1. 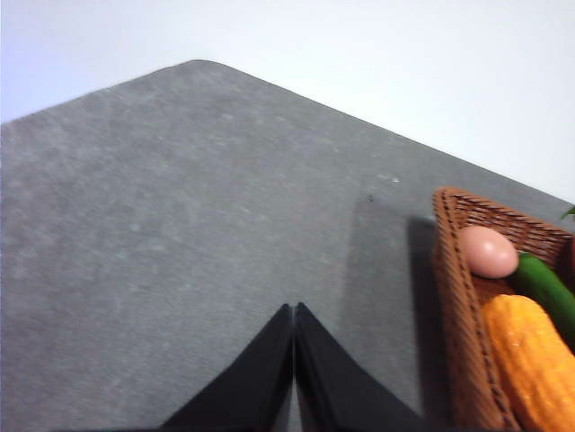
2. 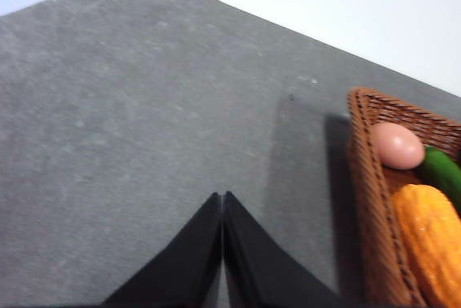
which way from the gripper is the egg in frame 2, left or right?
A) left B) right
B) right

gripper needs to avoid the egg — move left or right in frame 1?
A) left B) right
A) left

